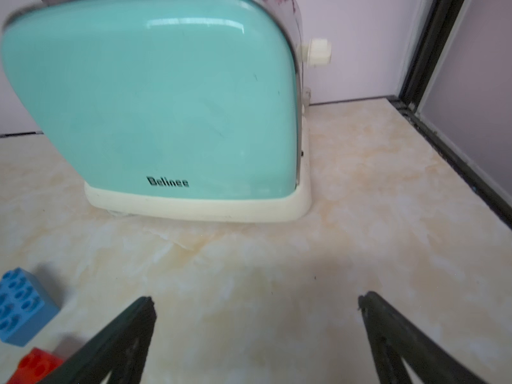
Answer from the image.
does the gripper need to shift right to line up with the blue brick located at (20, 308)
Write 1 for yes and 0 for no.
0
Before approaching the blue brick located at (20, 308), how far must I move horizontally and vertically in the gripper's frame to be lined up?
20.1 cm left; 7.8 cm down.
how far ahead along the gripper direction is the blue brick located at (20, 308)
5.5 cm.
